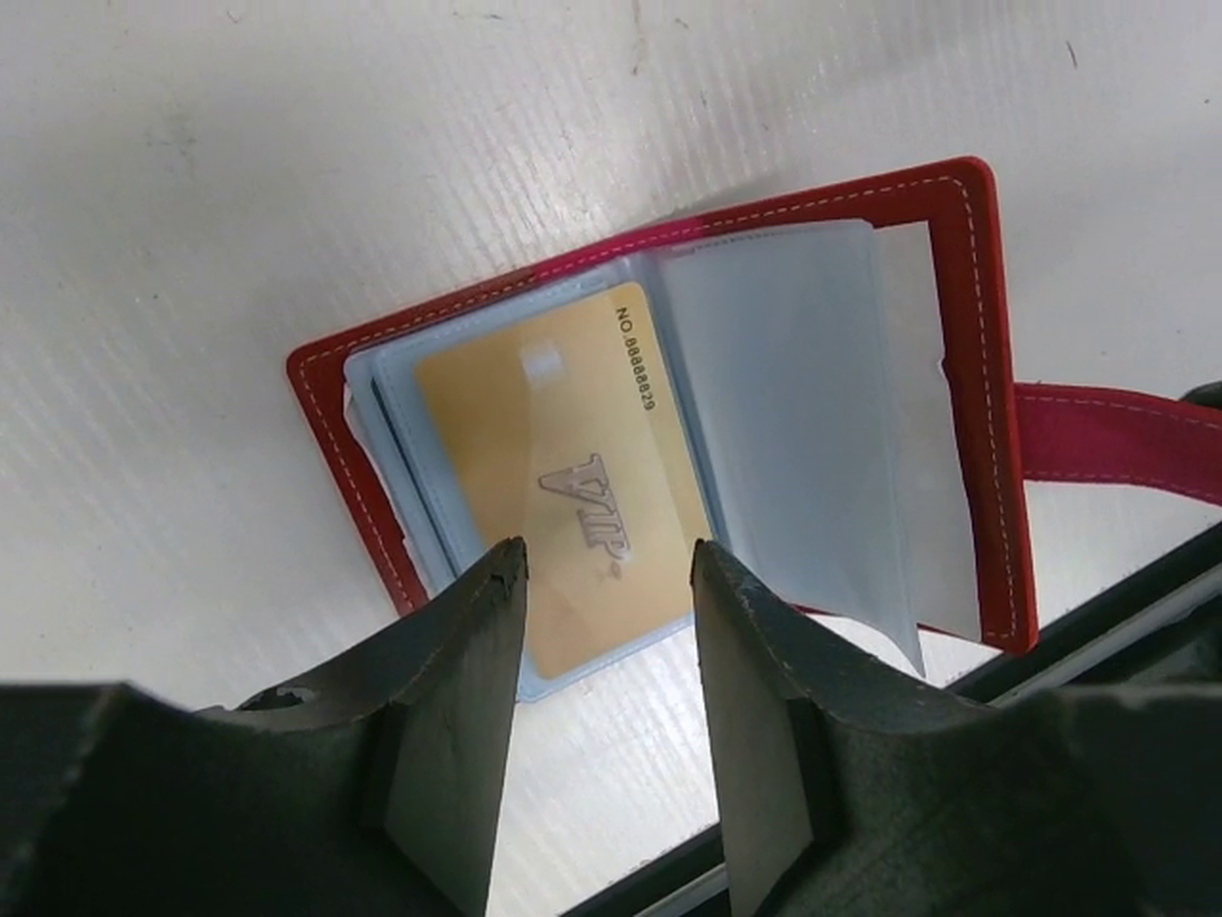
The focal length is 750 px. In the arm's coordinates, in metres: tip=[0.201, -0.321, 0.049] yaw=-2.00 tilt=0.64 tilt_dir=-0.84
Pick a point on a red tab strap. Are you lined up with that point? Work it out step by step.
Red tab strap: at (1079, 434)
Spot straight below the gripper: (571, 506)
Gap right in the image ≈ 0.080 m
Gap up in the image ≈ 0.027 m
Image right, in the arm's axes = (cos(yaw), sin(yaw)) = (cos(-2.00), sin(-2.00)) = (-0.416, -0.909)
Image up, in the arm's axes = (-sin(yaw), cos(yaw)) = (0.909, -0.416)
Move = gap right × image right + gap up × image up = 0.080 × (-0.416, -0.909) + 0.027 × (0.909, -0.416) = (-0.009, -0.084) m
Target = tip + move = (0.201, -0.321) + (-0.009, -0.084) = (0.192, -0.405) m
Length of the move = √((-0.009)² + (-0.084)²) = 0.084 m
Lined up (within 0.02 m)? 0.084 ≥ 0.02, so no
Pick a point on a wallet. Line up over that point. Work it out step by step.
Wallet: at (774, 377)
Spot straight below the gripper: (571, 506)
Gap right in the image ≈ 0.041 m
Gap up in the image ≈ 0.031 m
Image right, in the arm's axes = (cos(yaw), sin(yaw)) = (cos(-2.00), sin(-2.00)) = (-0.416, -0.909)
Image up, in the arm's axes = (-sin(yaw), cos(yaw)) = (0.909, -0.416)
Move = gap right × image right + gap up × image up = 0.041 × (-0.416, -0.909) + 0.031 × (0.909, -0.416) = (0.011, -0.050) m
Target = tip + move = (0.201, -0.321) + (0.011, -0.050) = (0.212, -0.371) m
Length of the move = √(0.011² + (-0.050)²) = 0.051 m
Already lined up (within 0.02 m)? 0.051 ≥ 0.02, so no
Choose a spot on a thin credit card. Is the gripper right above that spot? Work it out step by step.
Thin credit card: at (554, 411)
Spot straight below the gripper: (571, 506)
Gap right in the image ≈ -0.004 m
Gap up in the image ≈ 0.023 m
Image right, in the arm's axes = (cos(yaw), sin(yaw)) = (cos(-2.00), sin(-2.00)) = (-0.416, -0.909)
Image up, in the arm's axes = (-sin(yaw), cos(yaw)) = (0.909, -0.416)
Move = gap right × image right + gap up × image up = -0.004 × (-0.416, -0.909) + 0.023 × (0.909, -0.416) = (0.023, -0.006) m
Target = tip + move = (0.201, -0.321) + (0.023, -0.006) = (0.224, -0.327) m
Length of the move = √(0.023² + (-0.006)²) = 0.024 m
Lined up (within 0.02 m)? 0.024 ≥ 0.02, so no
